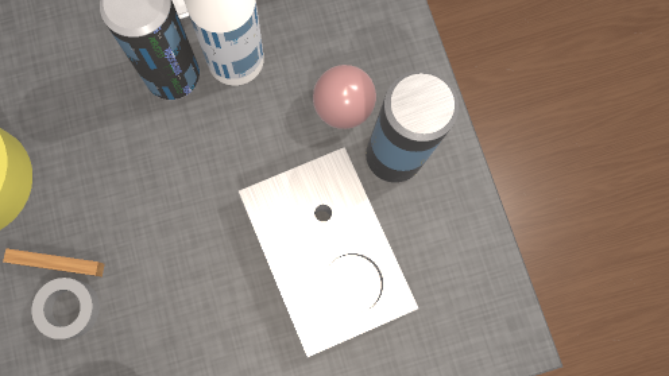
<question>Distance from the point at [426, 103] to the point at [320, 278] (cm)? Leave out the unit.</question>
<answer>17</answer>
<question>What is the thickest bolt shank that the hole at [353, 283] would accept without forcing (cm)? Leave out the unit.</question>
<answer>5</answer>
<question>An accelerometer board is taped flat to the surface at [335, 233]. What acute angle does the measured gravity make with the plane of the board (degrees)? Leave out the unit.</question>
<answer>90</answer>
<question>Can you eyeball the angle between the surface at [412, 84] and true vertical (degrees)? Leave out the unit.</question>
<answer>89</answer>
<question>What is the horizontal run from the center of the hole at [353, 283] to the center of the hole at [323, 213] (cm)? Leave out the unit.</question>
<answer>7</answer>
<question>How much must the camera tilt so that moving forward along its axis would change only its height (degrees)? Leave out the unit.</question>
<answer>13</answer>
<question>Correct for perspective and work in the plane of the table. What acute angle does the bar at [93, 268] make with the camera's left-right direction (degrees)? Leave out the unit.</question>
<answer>7</answer>
